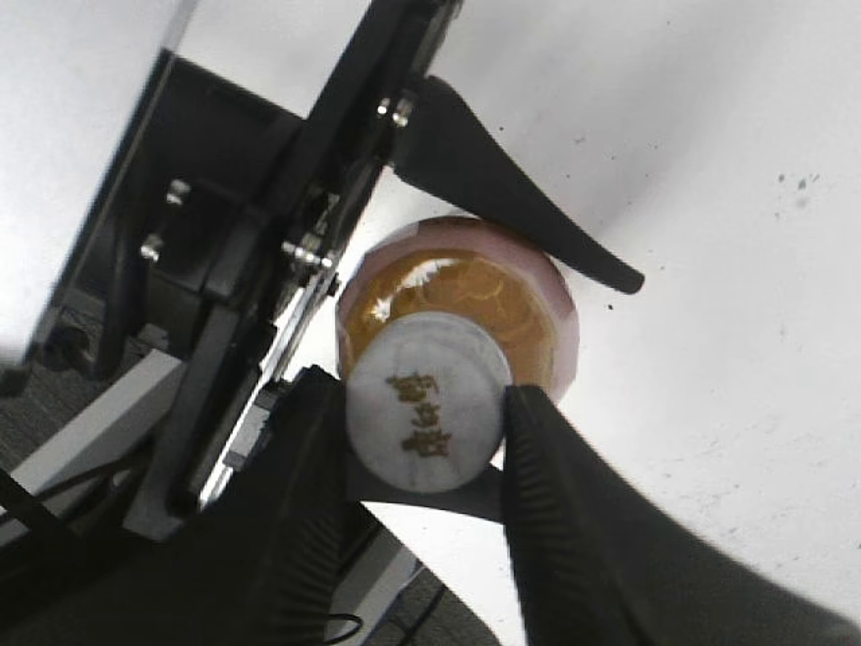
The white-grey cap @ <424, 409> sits 1.6 centimetres from the gripper's fingertips.
